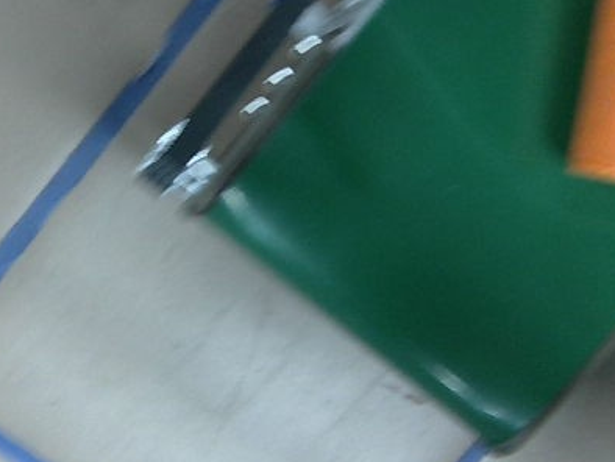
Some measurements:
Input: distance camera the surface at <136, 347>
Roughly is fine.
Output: Along the camera's viewing axis, the surface at <136, 347> is 33 cm out.
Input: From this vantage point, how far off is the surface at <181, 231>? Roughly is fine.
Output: The image puts the surface at <181, 231> at a depth of 32 cm.
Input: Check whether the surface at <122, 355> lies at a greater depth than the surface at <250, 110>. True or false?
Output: True
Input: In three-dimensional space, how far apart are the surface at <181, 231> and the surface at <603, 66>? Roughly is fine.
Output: distance from the surface at <181, 231> to the surface at <603, 66> is roughly 18 cm
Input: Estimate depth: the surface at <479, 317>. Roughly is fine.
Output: The surface at <479, 317> lies at roughly 27 cm from the camera.
